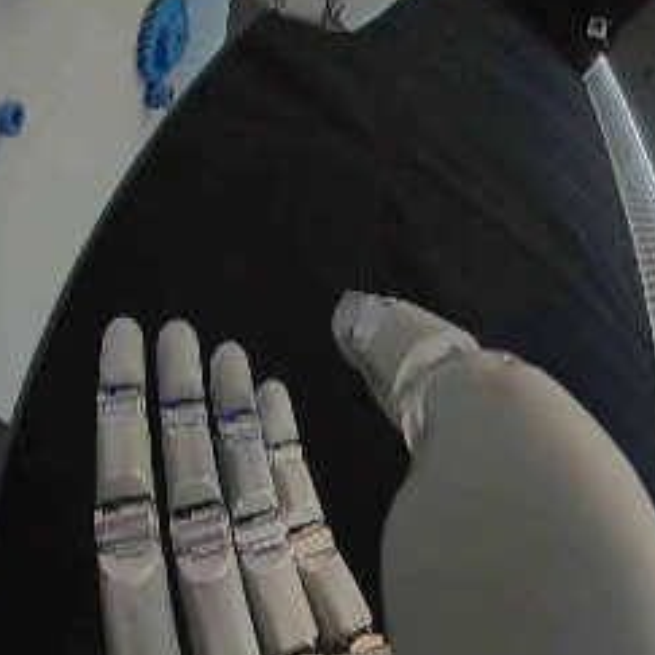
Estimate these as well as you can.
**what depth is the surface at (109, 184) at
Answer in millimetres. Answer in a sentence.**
From the lens, the surface at (109, 184) is about 272 mm away.

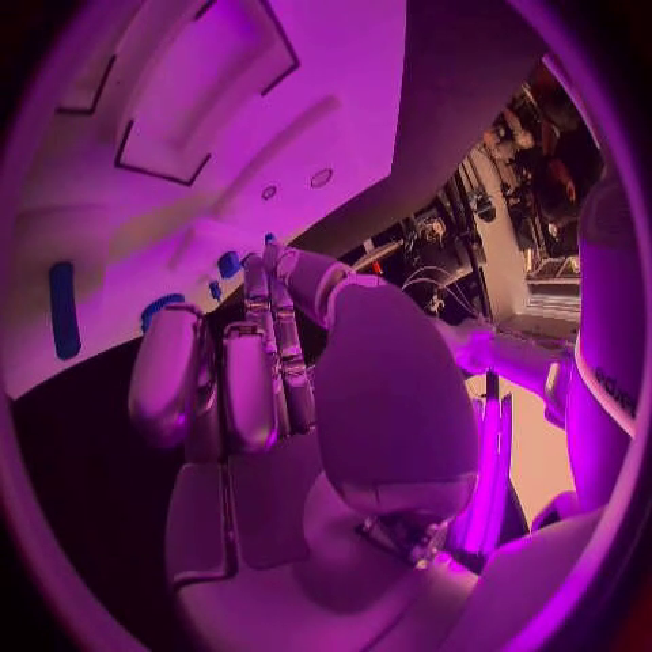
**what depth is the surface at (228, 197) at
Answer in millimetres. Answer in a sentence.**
From the lens, the surface at (228, 197) is about 109 mm away.

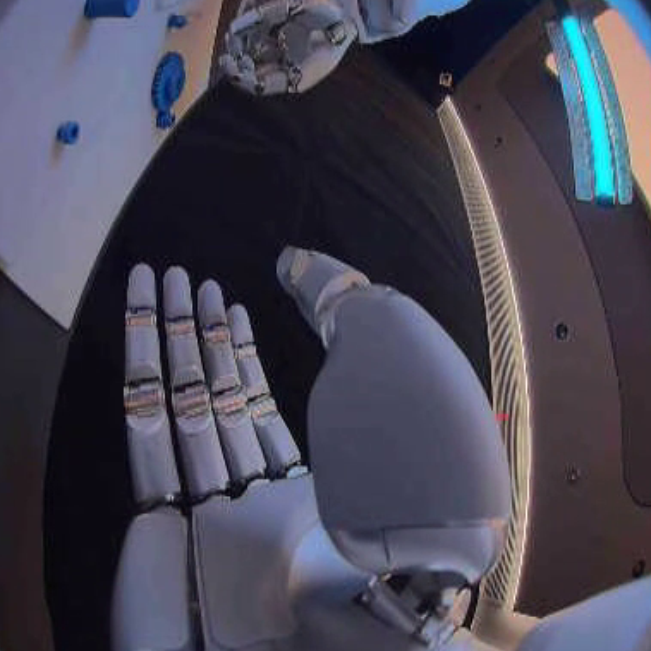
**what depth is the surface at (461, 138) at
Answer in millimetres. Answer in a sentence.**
From the lens, the surface at (461, 138) is about 1853 mm away.

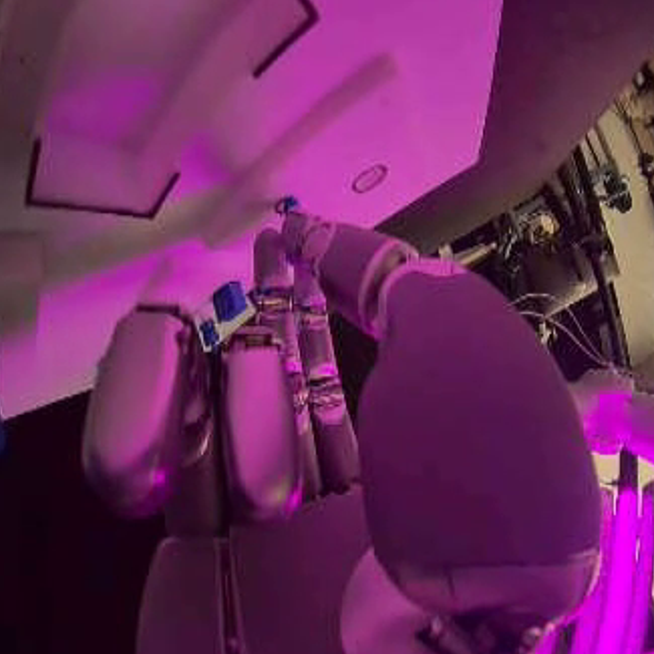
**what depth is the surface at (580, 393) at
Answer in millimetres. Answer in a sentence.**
From the lens, the surface at (580, 393) is about 303 mm away.

